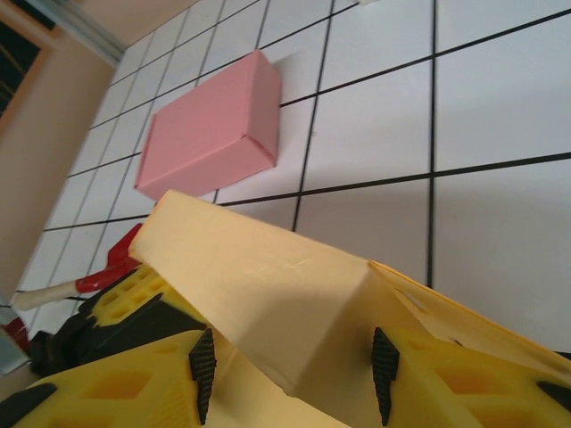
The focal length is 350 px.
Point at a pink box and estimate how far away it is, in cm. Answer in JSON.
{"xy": [212, 137], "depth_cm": 30.6}
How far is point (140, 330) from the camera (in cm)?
17.8
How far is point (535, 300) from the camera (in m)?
0.165
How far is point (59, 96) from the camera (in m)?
0.675
